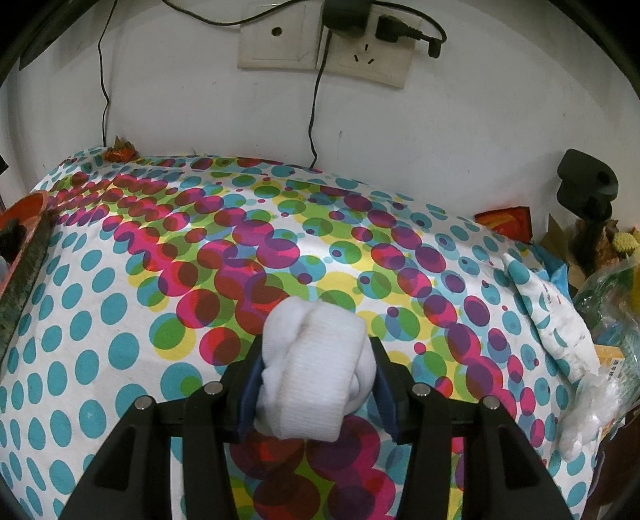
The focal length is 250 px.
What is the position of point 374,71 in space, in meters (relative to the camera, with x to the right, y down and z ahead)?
(0.055, -0.192, 0.166)

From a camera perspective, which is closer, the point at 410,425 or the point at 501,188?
the point at 410,425

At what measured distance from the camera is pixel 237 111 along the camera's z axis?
0.23 m

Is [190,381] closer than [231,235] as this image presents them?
Yes

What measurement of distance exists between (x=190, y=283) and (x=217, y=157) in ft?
0.66

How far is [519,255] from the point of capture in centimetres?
22.5

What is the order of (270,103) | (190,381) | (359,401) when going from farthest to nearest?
1. (270,103)
2. (190,381)
3. (359,401)

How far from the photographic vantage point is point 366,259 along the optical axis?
184mm

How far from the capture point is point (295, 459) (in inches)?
3.66

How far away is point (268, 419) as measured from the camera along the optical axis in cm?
7.9

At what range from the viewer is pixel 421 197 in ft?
0.85

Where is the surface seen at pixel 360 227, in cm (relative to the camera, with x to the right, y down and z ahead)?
(3.9, -4.2, 20.7)

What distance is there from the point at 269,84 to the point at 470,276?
0.904 ft

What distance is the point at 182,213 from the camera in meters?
0.19

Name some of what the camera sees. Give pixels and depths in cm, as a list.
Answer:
- spotted cloth (119, 288): 13.7 cm

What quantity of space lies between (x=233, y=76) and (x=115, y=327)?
267 mm

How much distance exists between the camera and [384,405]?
79mm

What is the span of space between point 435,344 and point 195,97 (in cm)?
35.3
